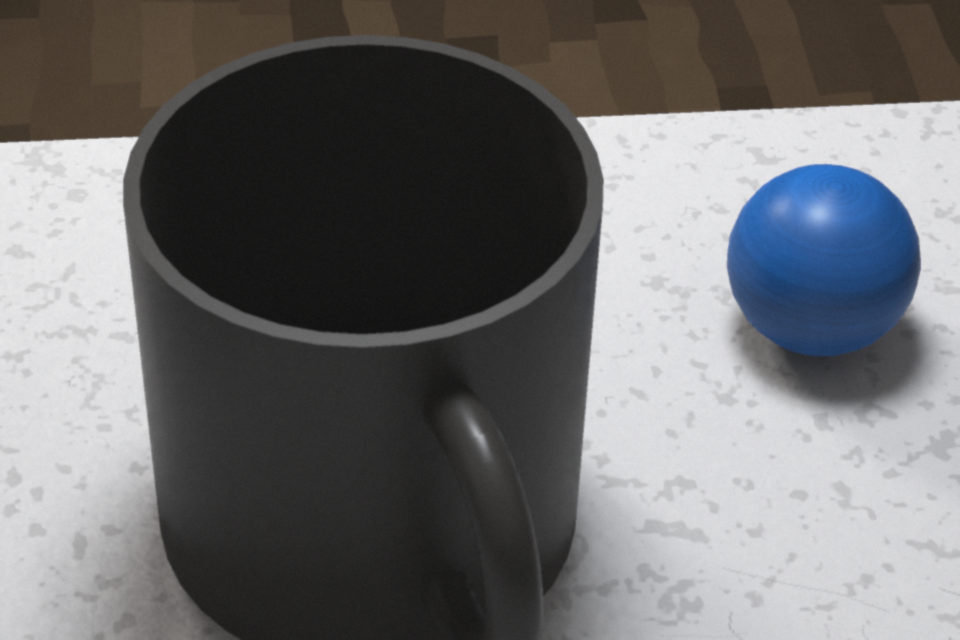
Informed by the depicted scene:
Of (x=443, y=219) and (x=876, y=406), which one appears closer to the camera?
(x=443, y=219)

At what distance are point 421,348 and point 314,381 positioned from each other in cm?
2.0

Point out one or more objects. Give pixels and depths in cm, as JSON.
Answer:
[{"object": "mug", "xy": [365, 426], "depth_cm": 38.1}]

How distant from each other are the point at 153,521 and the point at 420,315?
0.240ft

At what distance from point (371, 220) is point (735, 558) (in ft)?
0.340

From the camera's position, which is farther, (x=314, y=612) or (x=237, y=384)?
(x=314, y=612)

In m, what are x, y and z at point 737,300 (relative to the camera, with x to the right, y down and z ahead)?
(0.057, -0.004, 0.487)

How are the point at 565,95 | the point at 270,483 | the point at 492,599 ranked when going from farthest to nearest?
the point at 565,95 > the point at 270,483 > the point at 492,599

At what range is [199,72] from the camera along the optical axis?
1.972m

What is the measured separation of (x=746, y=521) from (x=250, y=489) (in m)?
0.116

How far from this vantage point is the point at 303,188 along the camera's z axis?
45.1 cm

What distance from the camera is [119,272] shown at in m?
0.511

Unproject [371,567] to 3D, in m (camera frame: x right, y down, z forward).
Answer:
(-0.020, 0.046, 0.408)

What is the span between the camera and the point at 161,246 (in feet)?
1.385

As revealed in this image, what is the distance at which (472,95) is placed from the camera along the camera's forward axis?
431mm

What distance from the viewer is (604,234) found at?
1.722 ft

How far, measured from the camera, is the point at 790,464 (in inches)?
18.60

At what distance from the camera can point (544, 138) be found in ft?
1.384
